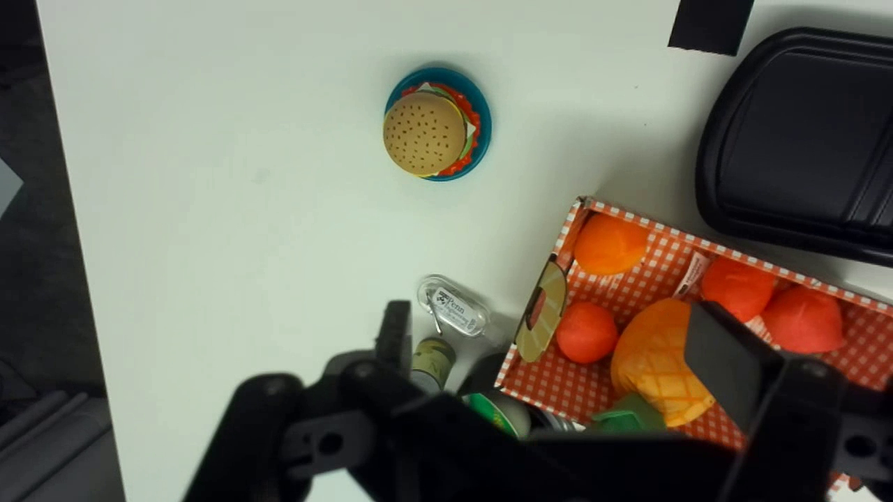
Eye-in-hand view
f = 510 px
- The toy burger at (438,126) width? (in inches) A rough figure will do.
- 4 inches
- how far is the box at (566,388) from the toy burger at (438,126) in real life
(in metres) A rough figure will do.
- 0.25 metres
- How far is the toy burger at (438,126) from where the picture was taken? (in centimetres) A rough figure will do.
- 40 centimetres
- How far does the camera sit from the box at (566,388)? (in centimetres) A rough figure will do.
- 44 centimetres
